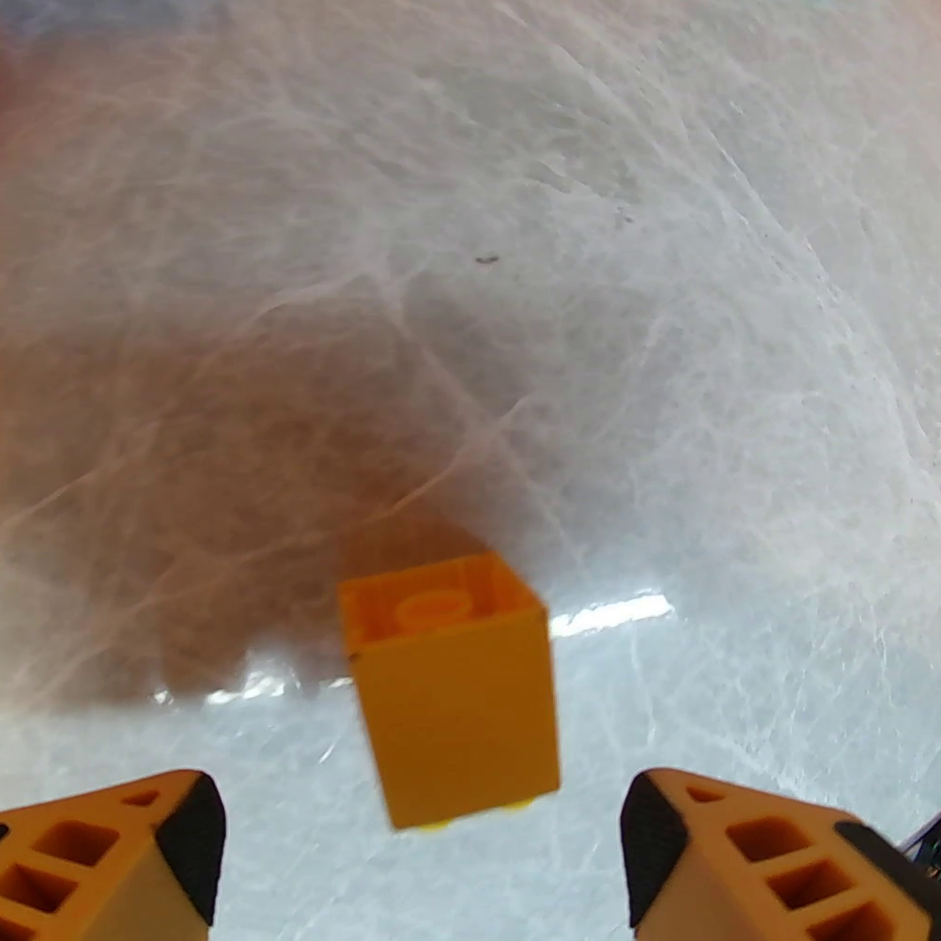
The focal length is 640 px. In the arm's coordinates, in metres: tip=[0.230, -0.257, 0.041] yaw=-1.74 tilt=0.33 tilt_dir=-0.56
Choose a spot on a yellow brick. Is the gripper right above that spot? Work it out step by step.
Yellow brick: at (457, 702)
Spot straight below the gripper: (373, 772)
Gap right in the picture: about 0.012 m
Gap up in the picture: about 0.012 m
Picture right, in the arm's axes = (cos(yaw), sin(yaw)) = (cos(-1.74), sin(-1.74)) = (-0.168, -0.986)
Picture up, in the arm's axes = (-sin(yaw), cos(yaw)) = (0.986, -0.168)
Move = gap right * picture right + gap up * picture up = 0.012 * (-0.168, -0.986) + 0.012 * (0.986, -0.168) = (0.010, -0.014) m
New position = tip + move = (0.230, -0.257) + (0.010, -0.014) = (0.240, -0.271) m
Length of the move = sqrt(0.010^2 + (-0.014)^2) = 0.017 m
Lined up (within 0.02 m)? 0.017 < 0.02, so yes
